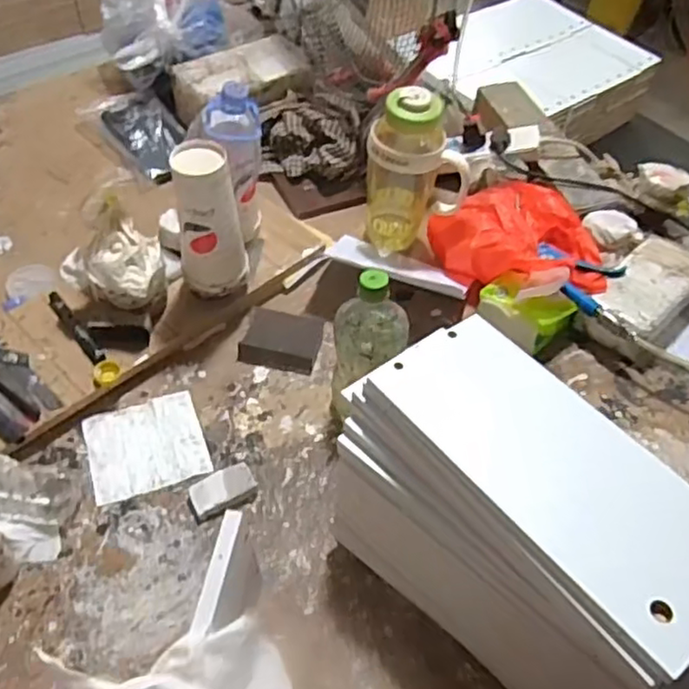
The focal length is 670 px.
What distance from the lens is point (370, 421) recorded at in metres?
0.574

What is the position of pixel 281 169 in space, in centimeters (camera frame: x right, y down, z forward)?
(-10.3, -28.6, 109.8)

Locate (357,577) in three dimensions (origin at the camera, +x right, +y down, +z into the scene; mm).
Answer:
(14, 234, 674)

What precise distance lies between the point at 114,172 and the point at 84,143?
1.163ft

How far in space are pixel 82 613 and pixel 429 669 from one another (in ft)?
1.084

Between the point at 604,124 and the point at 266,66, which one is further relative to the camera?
the point at 604,124

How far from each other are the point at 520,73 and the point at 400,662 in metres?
2.339

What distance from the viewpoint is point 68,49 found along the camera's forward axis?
198.0 centimetres

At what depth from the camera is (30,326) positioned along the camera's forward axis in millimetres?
815

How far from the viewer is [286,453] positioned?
30.45 inches

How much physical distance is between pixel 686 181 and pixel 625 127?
1.696m

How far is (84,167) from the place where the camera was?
1.042 m

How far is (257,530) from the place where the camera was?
70.4 centimetres

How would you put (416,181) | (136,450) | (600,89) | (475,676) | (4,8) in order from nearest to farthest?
(475,676)
(136,450)
(416,181)
(4,8)
(600,89)

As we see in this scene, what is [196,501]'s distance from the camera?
0.710 meters

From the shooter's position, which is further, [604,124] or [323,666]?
[604,124]

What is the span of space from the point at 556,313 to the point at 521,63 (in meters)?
1.927

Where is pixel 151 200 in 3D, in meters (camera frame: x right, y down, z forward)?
(-0.301, -0.224, 1.046)

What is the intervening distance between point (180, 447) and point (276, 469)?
0.367 feet

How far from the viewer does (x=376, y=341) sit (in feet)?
2.329

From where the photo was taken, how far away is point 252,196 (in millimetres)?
924

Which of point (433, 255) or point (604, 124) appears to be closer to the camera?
point (433, 255)

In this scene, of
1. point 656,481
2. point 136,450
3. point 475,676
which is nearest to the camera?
point 656,481
